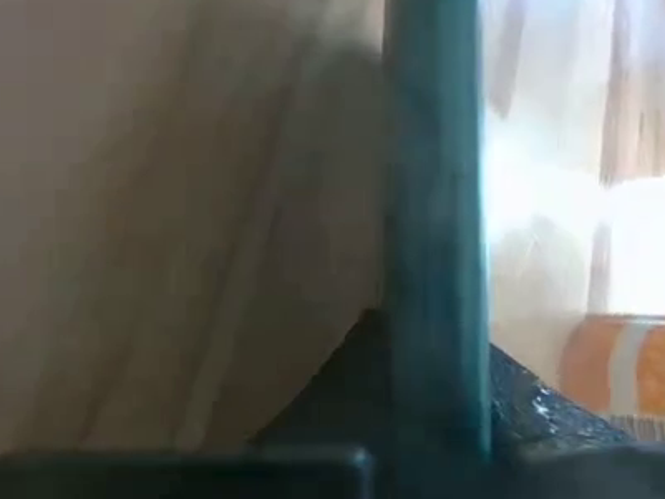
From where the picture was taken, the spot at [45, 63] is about 102 millimetres away.
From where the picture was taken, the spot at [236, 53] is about 130 millimetres away.
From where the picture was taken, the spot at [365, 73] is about 159 millimetres away.
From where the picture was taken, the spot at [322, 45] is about 148 millimetres away.
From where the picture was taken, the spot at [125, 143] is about 111 millimetres away.
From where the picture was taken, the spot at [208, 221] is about 122 millimetres away.
